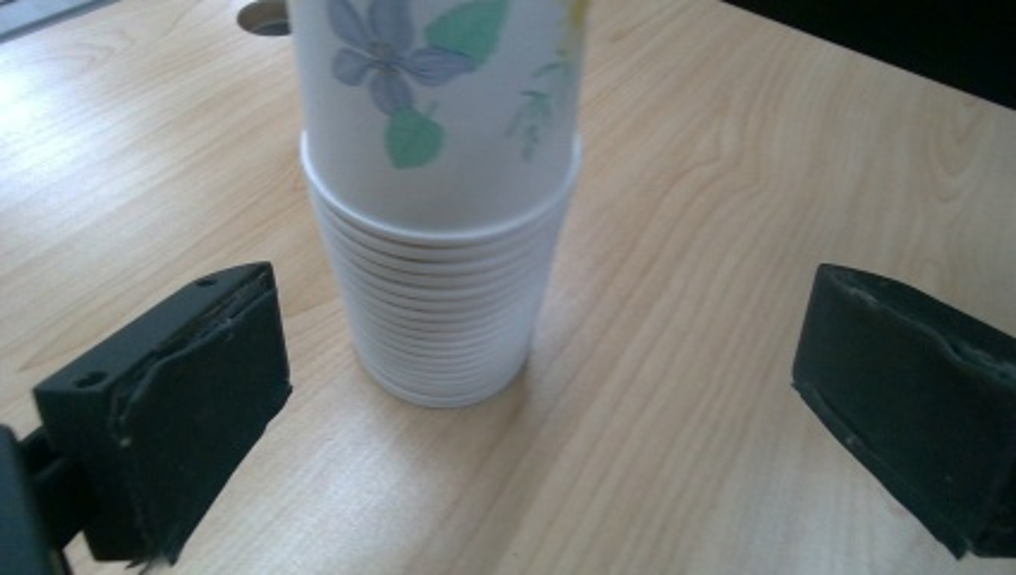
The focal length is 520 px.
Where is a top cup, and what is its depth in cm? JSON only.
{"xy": [439, 77], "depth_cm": 9.2}
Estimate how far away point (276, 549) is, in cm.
16.5
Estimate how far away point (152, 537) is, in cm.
6.0
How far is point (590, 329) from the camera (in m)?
0.223
